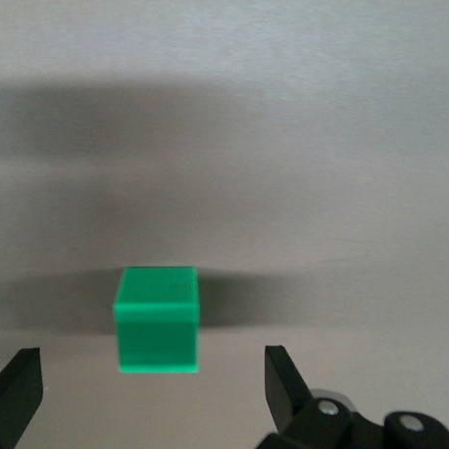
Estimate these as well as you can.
the green cube measured width	3.4 cm.
